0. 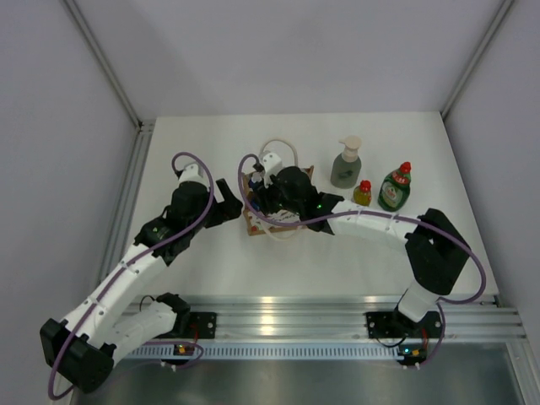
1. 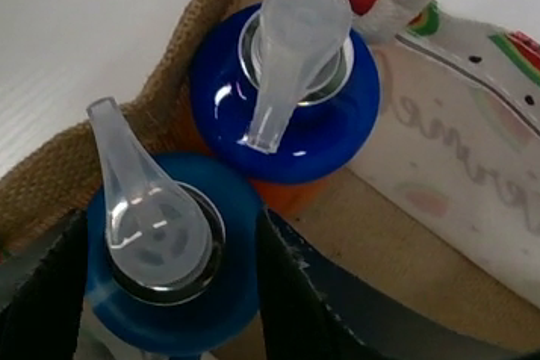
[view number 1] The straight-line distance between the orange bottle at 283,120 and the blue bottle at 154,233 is 3.6 centimeters.
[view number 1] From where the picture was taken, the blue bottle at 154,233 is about 11.6 centimeters away.
